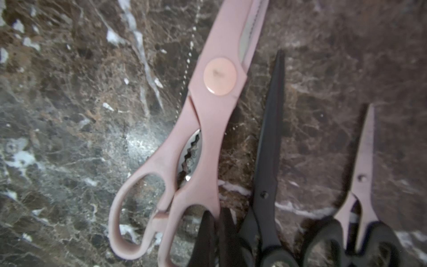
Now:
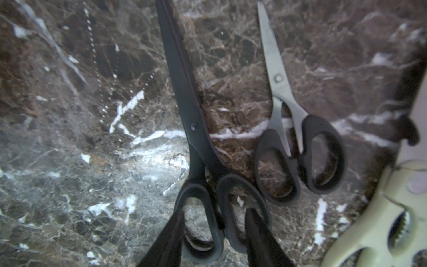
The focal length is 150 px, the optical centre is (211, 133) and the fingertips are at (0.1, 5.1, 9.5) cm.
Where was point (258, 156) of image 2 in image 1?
[315, 242]
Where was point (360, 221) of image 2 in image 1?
out of view
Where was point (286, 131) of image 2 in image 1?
[349, 225]
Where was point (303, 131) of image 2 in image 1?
[368, 234]
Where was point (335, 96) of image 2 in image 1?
[407, 210]
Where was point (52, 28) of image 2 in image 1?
[148, 46]
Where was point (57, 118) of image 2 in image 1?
[116, 131]
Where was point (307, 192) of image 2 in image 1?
out of view
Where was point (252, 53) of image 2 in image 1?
[343, 144]
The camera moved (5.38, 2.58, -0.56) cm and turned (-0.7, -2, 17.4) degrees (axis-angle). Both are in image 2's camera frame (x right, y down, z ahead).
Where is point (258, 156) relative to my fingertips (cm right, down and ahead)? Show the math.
Match in image 1: (315, 242)
Lens distortion: small
Without the rotation = (315, 242) rotated by (0.7, 2, -17.4) degrees = (351, 205)
Parallax in x = 351 - 258 = 93 px
Pixels from centre = 351 - 211 = 140 px
Depth = (focal length * move right - pixels from centre * move ahead) / parallax = (150 * 5.38 - 140 * (-0.56)) / 93 = (807 - (-78.4)) / 93 = 885.4 / 93 = 9.5 cm
Right of the camera = (x - centre x) * depth / focal length = (258 - 211) * 9.5 / 150 = 3.0 cm
Down from the camera = (y - centre y) * depth / focal length = (156 - 133) * 9.5 / 150 = 1.5 cm
From the fingertips = (right, down, depth) - fingertips = (3.0, 1.5, 9.5) - (0.1, 5.1, 9.5) = (2.9, -3.6, 0.0) cm
Would the fingertips close on that exact spot? no
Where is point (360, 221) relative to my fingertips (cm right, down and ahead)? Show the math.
Match in image 1: out of view, so can't triangulate
Depth by eye ≈ 10.7 cm
Right of the camera ≈ 10.6 cm
Down from the camera ≈ 5.8 cm
From the fingertips = (right, down, depth) - fingertips = (10.6, 5.8, 10.7) - (0.1, 5.1, 9.5) = (10.5, 0.7, 1.2) cm
Would the fingertips close on that exact spot? no
